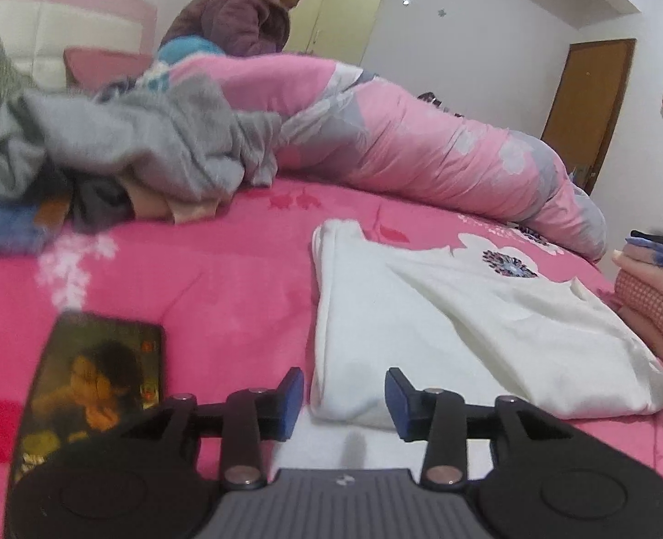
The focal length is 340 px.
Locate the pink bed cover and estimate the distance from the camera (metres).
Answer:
(213, 294), 0.250 metres

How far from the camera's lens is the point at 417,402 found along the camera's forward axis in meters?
0.100

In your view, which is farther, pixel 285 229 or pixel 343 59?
pixel 343 59

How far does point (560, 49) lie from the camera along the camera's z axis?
200.1 centimetres

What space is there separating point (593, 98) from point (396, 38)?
155.2cm

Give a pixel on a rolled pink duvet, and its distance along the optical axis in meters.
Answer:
(410, 156), 0.650 meters

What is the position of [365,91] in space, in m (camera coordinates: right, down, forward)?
(0.067, -0.363, 0.627)

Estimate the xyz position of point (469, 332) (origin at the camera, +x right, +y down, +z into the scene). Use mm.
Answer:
(112, 50, 258)

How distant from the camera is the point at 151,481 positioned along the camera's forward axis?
0.166 ft

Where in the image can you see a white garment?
[456,329]

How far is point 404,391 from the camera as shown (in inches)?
4.32

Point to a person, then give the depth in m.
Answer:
(240,23), 0.677 m

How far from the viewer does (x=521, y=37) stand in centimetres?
202.8

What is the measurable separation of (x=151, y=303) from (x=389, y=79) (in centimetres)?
262.7

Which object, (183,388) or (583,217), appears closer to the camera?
(183,388)

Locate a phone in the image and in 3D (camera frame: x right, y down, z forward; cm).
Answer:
(94,385), at (-12.1, 5.5, 13.4)

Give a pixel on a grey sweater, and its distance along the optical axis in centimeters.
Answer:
[148, 147], 29.6 centimeters

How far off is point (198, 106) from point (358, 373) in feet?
1.154

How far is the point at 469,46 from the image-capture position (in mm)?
2139

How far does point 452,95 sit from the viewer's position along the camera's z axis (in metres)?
2.334

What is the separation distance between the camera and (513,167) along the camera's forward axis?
74.2 cm

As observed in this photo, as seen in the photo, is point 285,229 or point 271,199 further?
point 271,199

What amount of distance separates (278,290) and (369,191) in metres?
0.474
